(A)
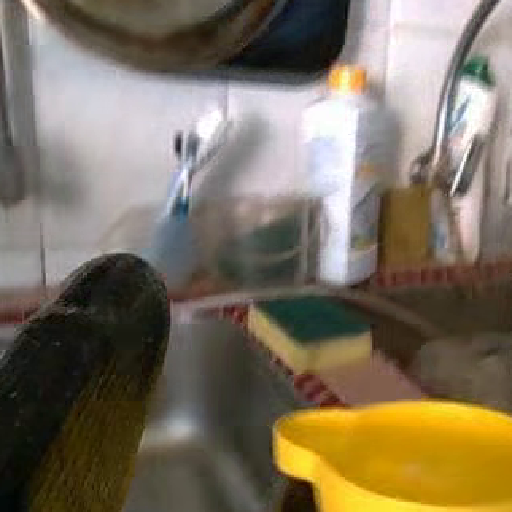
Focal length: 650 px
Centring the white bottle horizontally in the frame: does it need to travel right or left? left
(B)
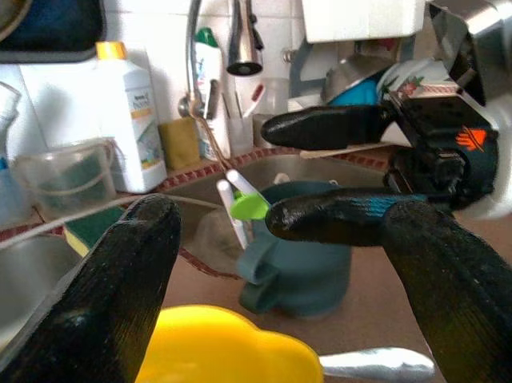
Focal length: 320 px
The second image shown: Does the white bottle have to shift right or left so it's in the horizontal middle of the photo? right
